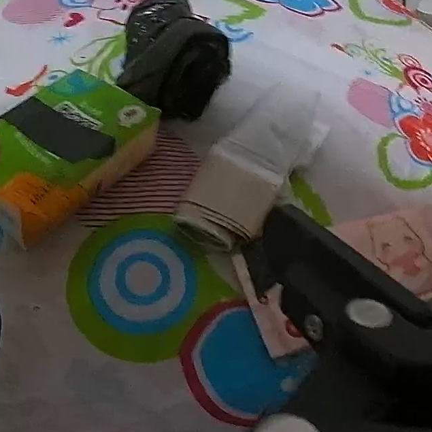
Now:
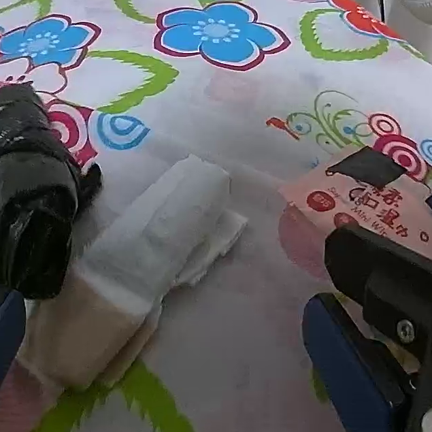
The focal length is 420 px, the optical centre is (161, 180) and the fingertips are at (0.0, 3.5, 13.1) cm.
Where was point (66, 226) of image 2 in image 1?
[220, 67]
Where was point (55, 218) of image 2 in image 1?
[215, 56]
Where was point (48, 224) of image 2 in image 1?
[209, 62]
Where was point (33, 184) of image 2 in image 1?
[207, 31]
